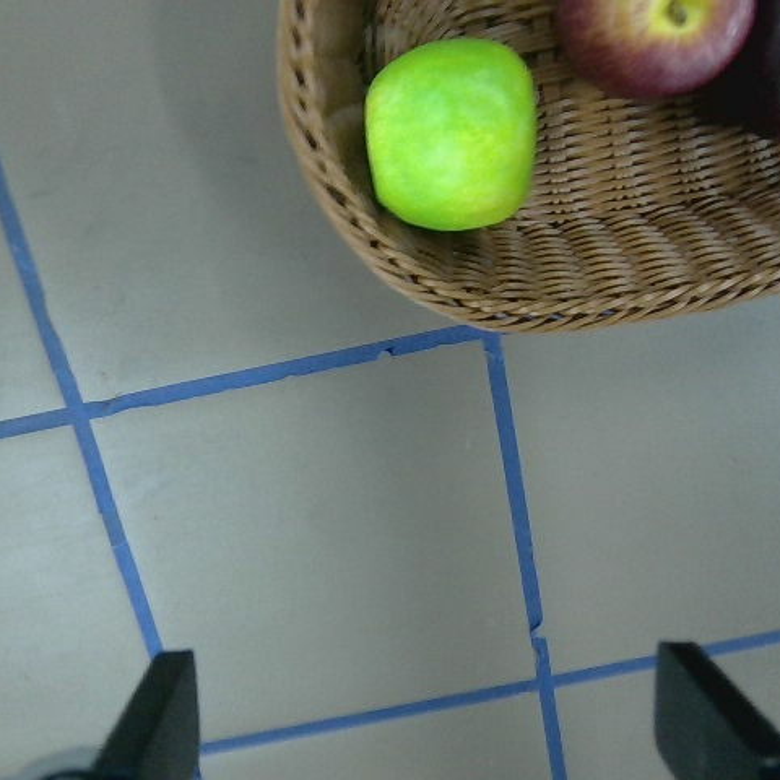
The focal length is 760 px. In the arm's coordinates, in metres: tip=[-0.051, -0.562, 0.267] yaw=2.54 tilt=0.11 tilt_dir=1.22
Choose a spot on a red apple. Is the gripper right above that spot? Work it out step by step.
Red apple: pixel (645, 49)
Going straight down, the gripper lands at: (374, 390)
Gap right in the picture ≈ 0.112 m
Gap up in the picture ≈ 0.158 m
Picture right, in the arm's axes = (cos(yaw), sin(yaw)) = (cos(2.54), sin(2.54)) = (-0.824, 0.566)
Picture up, in the arm's axes = (-sin(yaw), cos(yaw)) = (-0.566, -0.824)
Move = gap right * picture right + gap up * picture up = 0.112 * (-0.824, 0.566) + 0.158 * (-0.566, -0.824) = (-0.182, -0.067) m
New position = tip + move = (-0.051, -0.562) + (-0.182, -0.067) = (-0.233, -0.629) m
Distance to move = sqrt((-0.182)^2 + (-0.067)^2) = 0.194 m
Lined up (within 0.02 m)? 0.194 >= 0.02, so no
